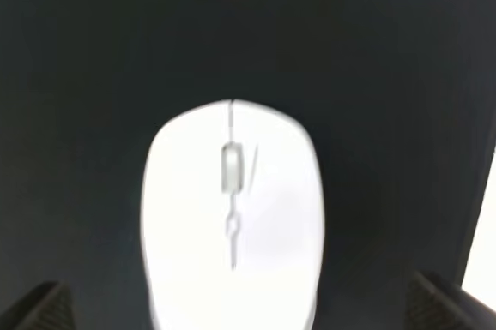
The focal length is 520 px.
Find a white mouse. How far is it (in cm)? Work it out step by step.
Position in the image: (233, 309)
Opposite edges: (142, 237), (323, 237)
Size in pixels = 323 - 142 = 181 px
True size: about 7.1 cm
Depth = focal length * true size / size in pixels = 520 * 7.1 / 181 = 20.4 cm
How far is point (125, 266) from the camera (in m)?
0.204
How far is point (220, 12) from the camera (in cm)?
19.5
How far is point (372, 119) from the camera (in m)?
0.200
